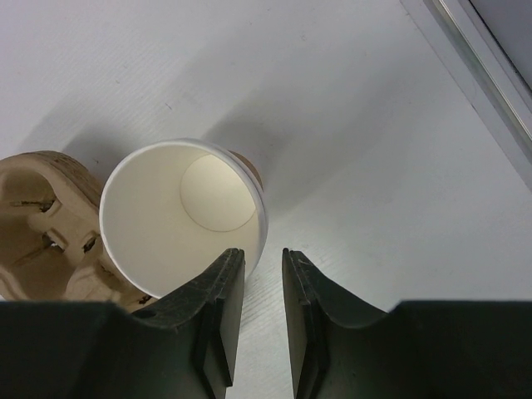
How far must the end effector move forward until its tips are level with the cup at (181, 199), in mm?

78 mm

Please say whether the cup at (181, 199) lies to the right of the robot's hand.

no

